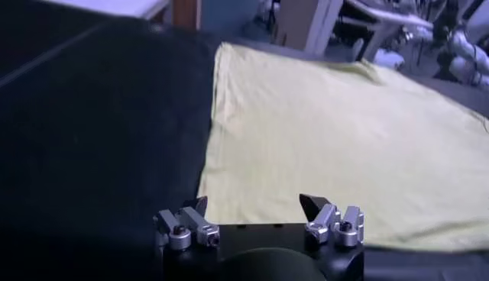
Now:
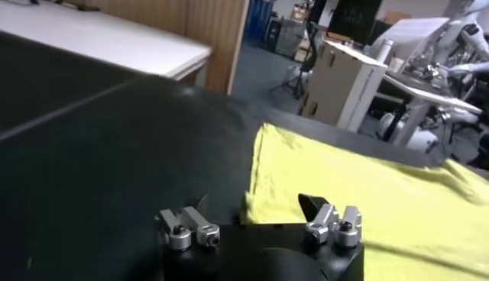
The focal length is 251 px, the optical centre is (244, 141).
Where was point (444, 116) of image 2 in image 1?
[407, 36]
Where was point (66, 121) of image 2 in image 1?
[62, 58]
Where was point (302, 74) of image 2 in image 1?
[274, 6]
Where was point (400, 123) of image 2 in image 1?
[367, 47]
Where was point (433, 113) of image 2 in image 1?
[398, 34]
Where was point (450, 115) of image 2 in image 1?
[413, 35]
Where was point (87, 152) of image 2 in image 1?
[89, 79]
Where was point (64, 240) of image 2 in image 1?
[95, 129]
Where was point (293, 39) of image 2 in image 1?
out of view
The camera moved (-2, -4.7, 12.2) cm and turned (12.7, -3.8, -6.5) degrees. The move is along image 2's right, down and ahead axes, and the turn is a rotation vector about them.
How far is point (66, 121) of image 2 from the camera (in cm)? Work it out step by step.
In image 1: (62, 58)
Lens distortion: small
Without the rotation = (62, 58) rotated by (-12.7, 3.8, 6.5) degrees = (101, 101)
Parallax in x = 101 − 66 = 35 px
Pixels from centre = 101 − 244 = -143 px
Depth = (focal length × move right − pixels from centre × move ahead) / parallax = (251 × (-2) − (-143) × 12.2) / 35 = (-502 − (-1744.6)) / 35 = 1242.6 / 35 = 35.5 cm
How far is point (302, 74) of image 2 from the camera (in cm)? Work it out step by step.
In image 1: (274, 6)
Lens distortion: small
Without the rotation = (274, 6) rotated by (-12.7, 3.8, 6.5) degrees = (299, 75)
Parallax in x = 299 − 302 = -3 px, too small to triangulate
Depth by eye ≈ 374.2 cm
